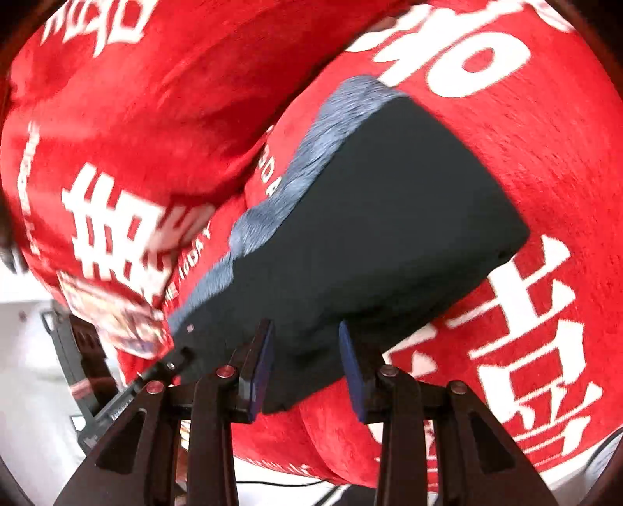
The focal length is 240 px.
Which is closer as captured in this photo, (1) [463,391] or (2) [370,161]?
(1) [463,391]

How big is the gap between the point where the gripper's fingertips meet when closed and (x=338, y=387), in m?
0.110

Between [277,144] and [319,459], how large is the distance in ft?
1.361

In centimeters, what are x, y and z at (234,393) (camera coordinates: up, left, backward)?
(-4.4, 2.4, -7.1)

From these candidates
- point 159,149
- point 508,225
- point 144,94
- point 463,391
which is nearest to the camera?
point 463,391

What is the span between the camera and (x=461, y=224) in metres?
0.109

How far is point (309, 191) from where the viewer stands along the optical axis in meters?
0.191

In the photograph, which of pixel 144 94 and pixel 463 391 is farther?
pixel 144 94

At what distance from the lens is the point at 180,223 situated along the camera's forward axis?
39.7cm

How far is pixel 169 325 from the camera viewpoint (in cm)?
46.2

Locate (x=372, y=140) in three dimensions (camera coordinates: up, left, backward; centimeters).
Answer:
(8.7, -4.6, -14.7)

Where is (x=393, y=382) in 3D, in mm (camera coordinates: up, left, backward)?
(-39, -29, -71)

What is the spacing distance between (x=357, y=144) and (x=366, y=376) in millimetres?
150

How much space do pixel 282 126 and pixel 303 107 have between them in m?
0.041

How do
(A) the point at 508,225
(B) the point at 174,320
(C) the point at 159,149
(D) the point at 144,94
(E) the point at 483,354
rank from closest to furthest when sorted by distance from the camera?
1. (A) the point at 508,225
2. (E) the point at 483,354
3. (D) the point at 144,94
4. (C) the point at 159,149
5. (B) the point at 174,320

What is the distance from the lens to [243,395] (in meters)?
0.070

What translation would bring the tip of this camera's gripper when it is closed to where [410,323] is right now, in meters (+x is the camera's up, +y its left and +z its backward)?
(-0.003, -0.071, -0.021)

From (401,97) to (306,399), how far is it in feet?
0.960

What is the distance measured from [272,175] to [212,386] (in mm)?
273

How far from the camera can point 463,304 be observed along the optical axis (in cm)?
13.0

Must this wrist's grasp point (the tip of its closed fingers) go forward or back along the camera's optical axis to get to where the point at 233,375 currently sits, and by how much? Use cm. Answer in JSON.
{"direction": "back", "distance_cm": 5.3}

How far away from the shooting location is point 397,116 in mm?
132

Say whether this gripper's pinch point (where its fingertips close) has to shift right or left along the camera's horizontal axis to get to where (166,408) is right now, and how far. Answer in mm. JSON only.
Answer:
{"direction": "left", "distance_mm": 47}

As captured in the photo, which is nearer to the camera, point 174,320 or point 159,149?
point 159,149

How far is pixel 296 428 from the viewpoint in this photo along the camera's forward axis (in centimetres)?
25.6

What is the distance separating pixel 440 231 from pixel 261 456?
0.433 m

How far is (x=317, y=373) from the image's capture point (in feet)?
0.694
